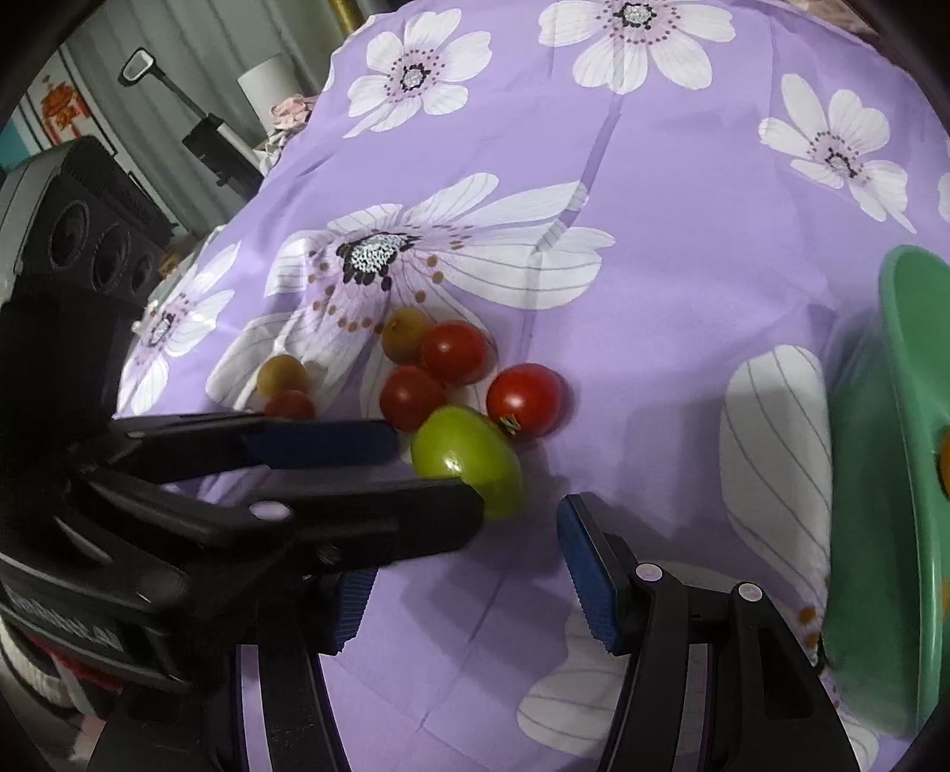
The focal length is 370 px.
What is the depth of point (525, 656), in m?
0.10
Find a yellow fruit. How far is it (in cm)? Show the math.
Location: (404, 331)
Edge pixels: (394, 362), (416, 308)
Span in the image = √((416 − 394)² + (362 − 308)²) = 58 px
Real span ≈ 2.8 cm
Depth = focal length × real span / span in the image = 370 × 2.8 / 58 = 17.9 cm
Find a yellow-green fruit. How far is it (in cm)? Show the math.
Location: (456, 443)
Edge pixels: (421, 426), (522, 491)
Span in the image = √((522 − 421)² + (491 − 426)²) = 120 px
Real span ≈ 4.0 cm
Depth = focal length × real span / span in the image = 370 × 4.0 / 120 = 12.3 cm
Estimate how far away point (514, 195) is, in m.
0.22
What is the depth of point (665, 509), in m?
0.11
